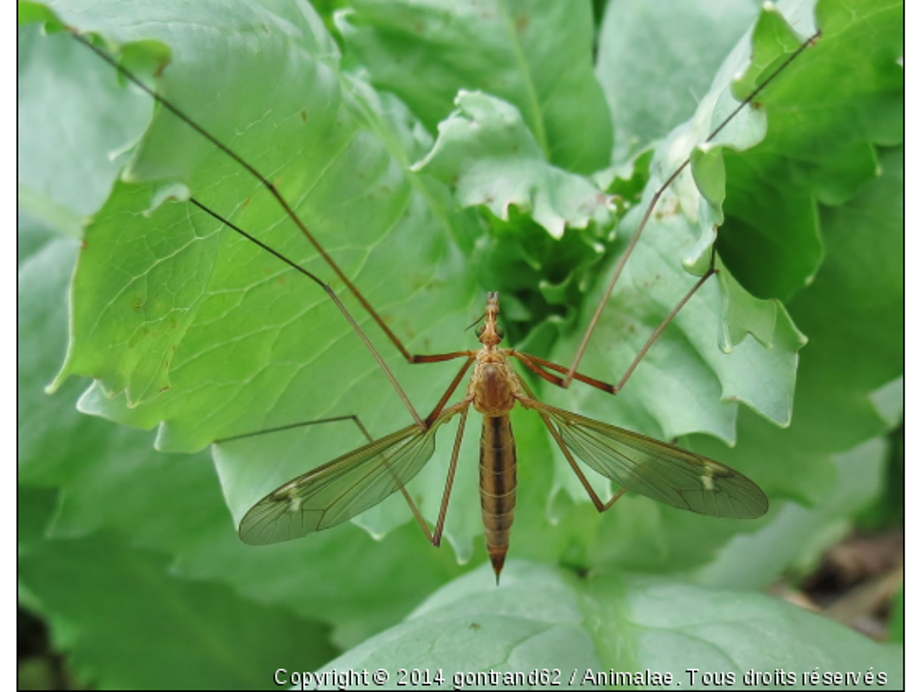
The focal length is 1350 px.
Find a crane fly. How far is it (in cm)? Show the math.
Pixel: (490, 397)
Opposite edges: (68, 28), (760, 490)
Size in pixels = √((760 - 68)² + (490 - 28)²) = 832 px
Real size ≈ 6.8 cm
Depth = focal length × real size / size in pixels = 1350 × 6.8 / 832 = 11.0 cm
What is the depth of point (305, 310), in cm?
10.9
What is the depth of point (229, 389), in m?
0.11
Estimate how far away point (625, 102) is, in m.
0.13
